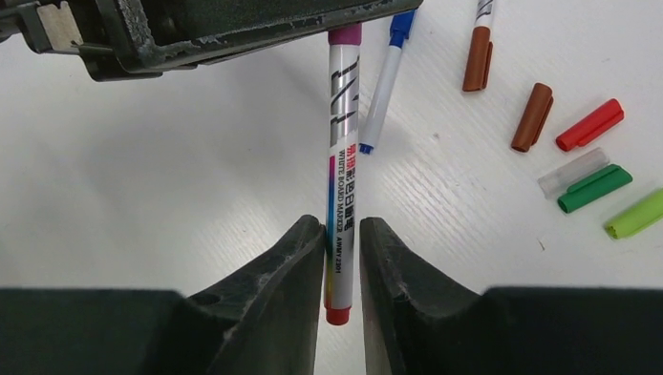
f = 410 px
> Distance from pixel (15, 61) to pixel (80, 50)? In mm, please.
286mm
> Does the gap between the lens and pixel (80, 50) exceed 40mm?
yes
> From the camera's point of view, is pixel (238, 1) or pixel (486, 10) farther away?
pixel (486, 10)
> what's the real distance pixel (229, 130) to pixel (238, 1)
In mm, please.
170mm
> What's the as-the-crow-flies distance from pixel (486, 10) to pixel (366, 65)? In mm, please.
82mm
